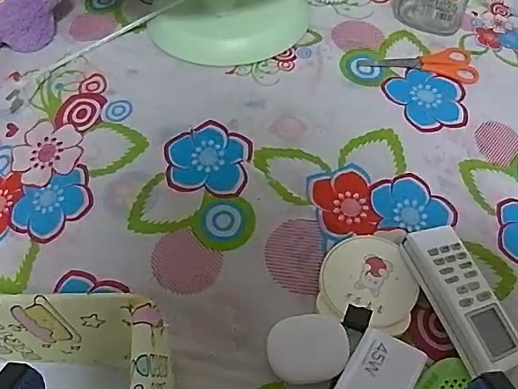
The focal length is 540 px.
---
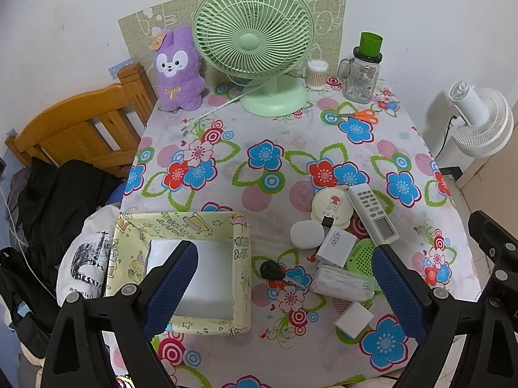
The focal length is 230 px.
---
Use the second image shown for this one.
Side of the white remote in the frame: right.
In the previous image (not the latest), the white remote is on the right.
